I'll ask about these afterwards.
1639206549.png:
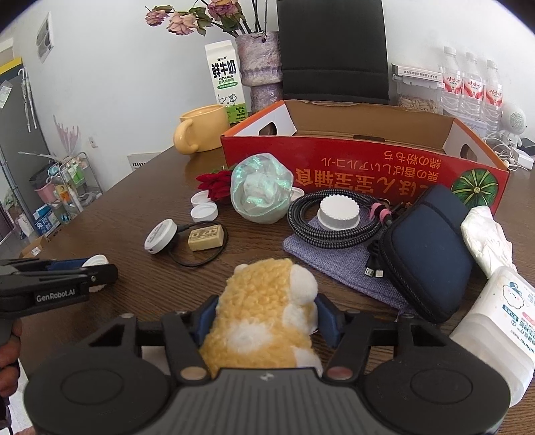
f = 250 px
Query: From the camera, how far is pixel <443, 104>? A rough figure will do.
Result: Looking through the camera, pixel <443, 104> is about 42 centimetres away.
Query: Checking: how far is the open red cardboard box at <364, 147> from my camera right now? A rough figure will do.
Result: The depth of the open red cardboard box at <364, 147> is 21 centimetres.
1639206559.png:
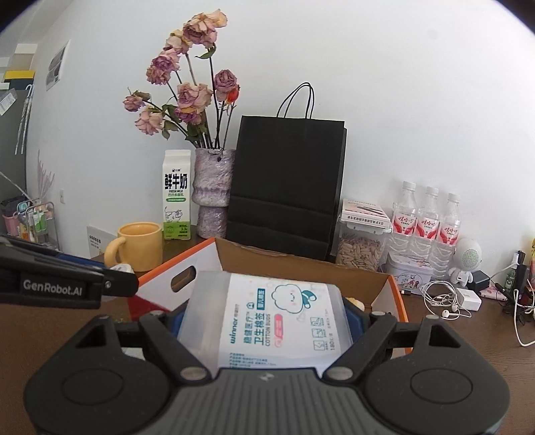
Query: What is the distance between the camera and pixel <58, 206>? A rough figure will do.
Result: Along the camera's viewing axis, pixel <58, 206> is 122 centimetres out.
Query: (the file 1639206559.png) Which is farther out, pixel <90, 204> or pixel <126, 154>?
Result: Between pixel <90, 204> and pixel <126, 154>, the one lying at greater depth is pixel <90, 204>.
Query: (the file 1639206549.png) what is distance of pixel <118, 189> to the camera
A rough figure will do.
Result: By my estimate, pixel <118, 189> is 39 centimetres from the camera.
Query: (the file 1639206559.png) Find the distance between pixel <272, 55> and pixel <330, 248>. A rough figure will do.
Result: Straight-line distance, pixel <272, 55> to pixel <330, 248>: 55 centimetres.
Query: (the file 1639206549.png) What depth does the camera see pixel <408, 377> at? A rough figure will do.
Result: Seen from the camera, pixel <408, 377> lies at a depth of 5 centimetres.
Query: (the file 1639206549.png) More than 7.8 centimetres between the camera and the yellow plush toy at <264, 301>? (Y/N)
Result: Y
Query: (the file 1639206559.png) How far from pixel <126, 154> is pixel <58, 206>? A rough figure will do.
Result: A string stretched from pixel <58, 206> to pixel <126, 154> would measure 92 centimetres.
